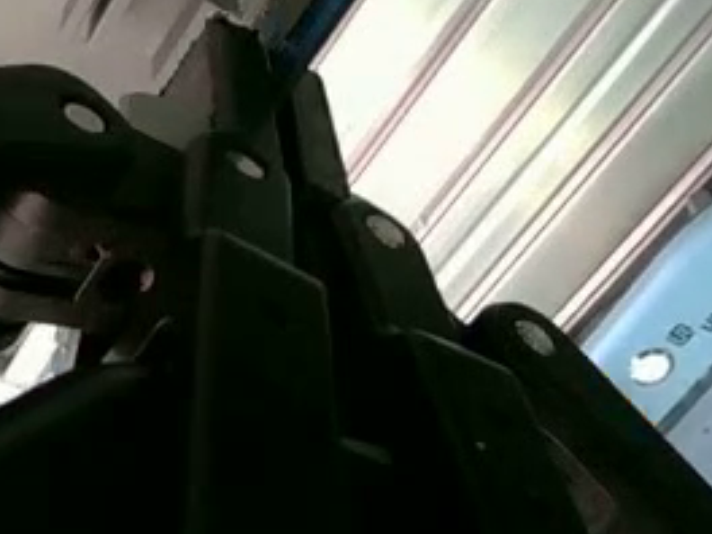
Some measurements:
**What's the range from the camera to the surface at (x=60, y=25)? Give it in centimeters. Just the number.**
35.5

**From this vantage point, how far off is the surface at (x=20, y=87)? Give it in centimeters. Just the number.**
11.0

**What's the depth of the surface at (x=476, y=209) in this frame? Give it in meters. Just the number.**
0.435

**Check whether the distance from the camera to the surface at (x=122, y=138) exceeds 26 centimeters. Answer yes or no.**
No

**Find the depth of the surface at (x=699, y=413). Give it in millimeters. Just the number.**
474

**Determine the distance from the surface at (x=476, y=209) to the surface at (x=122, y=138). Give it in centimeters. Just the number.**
32.8

